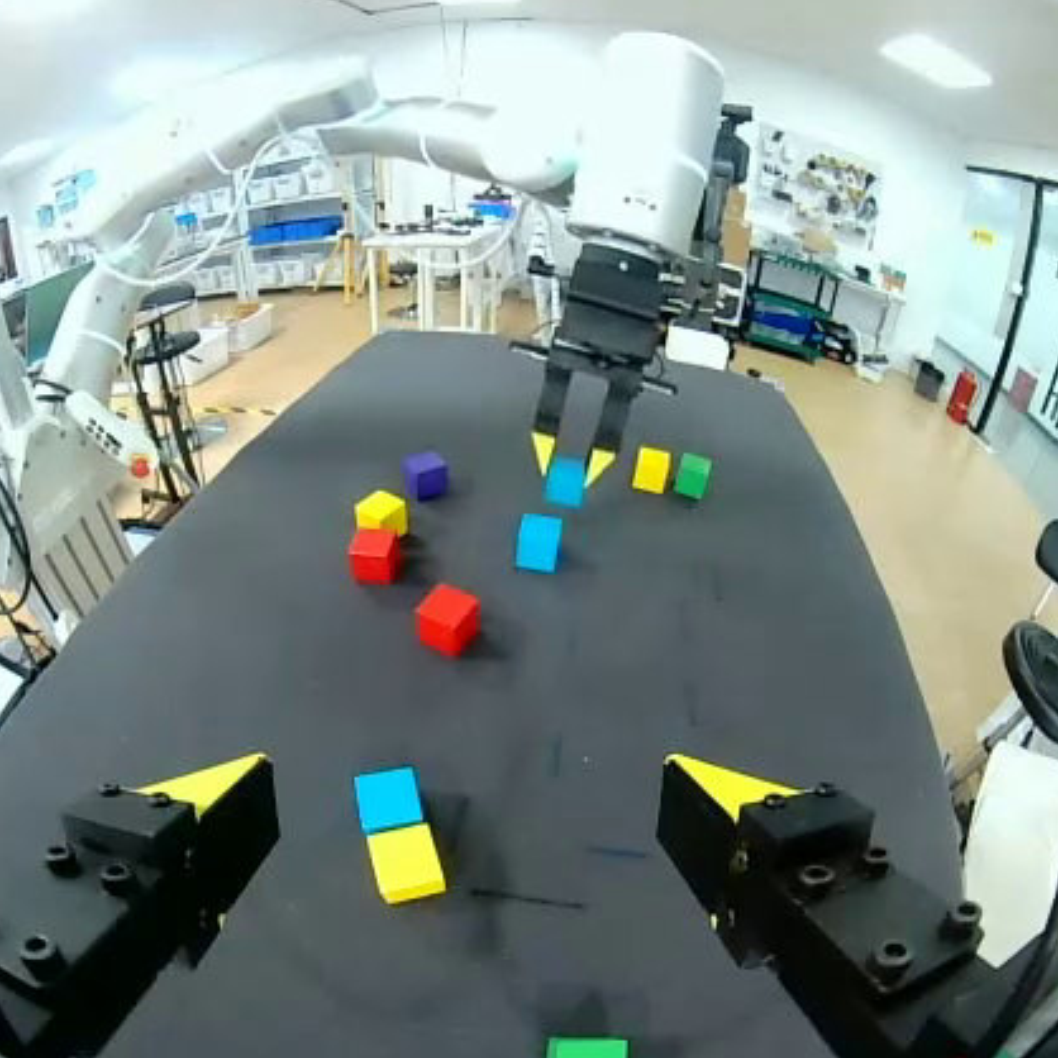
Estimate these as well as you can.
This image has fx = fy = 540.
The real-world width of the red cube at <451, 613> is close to four centimetres.
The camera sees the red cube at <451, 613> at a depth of thirty-four centimetres.
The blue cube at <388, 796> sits twenty-four centimetres from the camera.
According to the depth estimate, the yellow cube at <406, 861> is twenty-two centimetres from the camera.
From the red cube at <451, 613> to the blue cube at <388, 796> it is thirteen centimetres.
